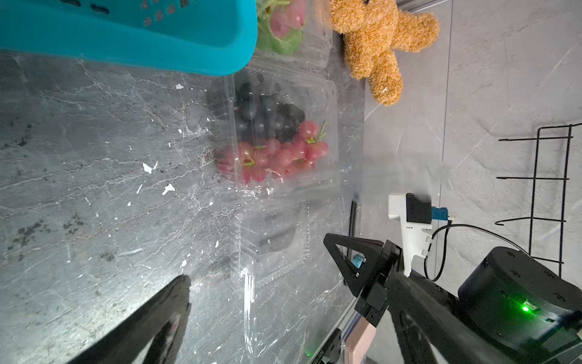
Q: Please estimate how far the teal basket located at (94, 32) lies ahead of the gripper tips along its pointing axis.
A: 21 millimetres
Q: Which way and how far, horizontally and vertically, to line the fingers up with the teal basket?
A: left by 68 millimetres / up by 97 millimetres
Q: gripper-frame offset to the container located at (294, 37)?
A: right by 4 millimetres / up by 112 millimetres / forward by 186 millimetres
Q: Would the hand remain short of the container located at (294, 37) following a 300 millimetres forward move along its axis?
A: no
